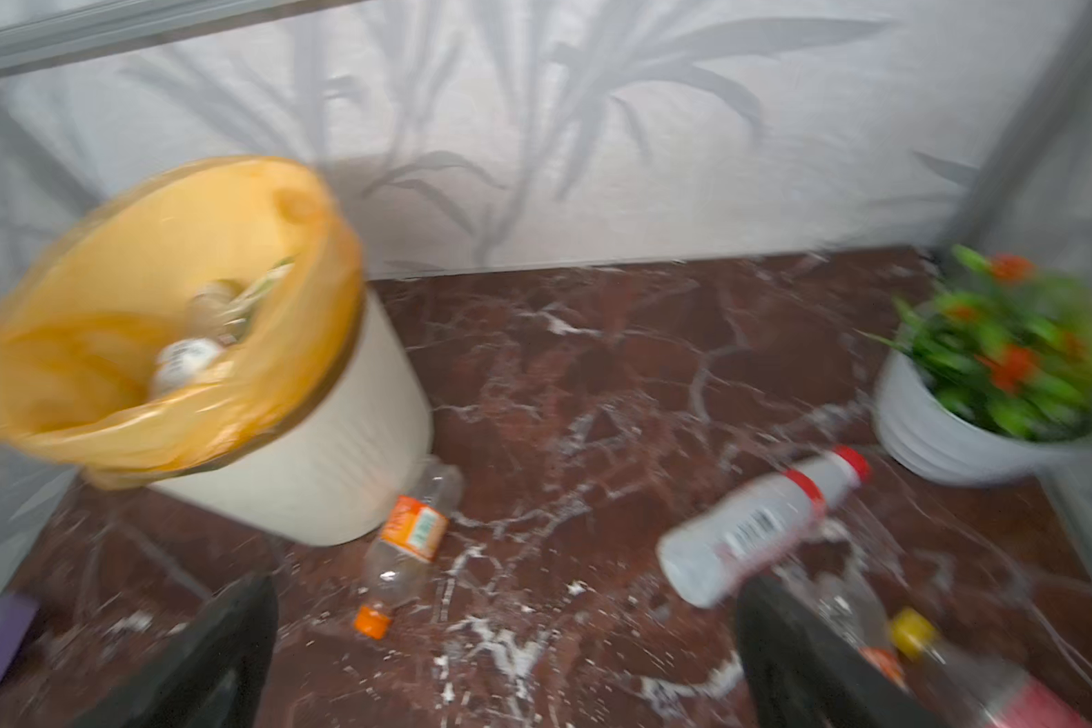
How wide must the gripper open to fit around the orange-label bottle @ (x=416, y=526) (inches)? around 2.2 in
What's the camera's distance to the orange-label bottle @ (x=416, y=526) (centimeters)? around 45.1 cm
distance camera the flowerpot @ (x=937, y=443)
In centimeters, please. around 37.6 cm
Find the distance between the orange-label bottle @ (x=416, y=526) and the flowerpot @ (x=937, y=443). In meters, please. around 0.451 m
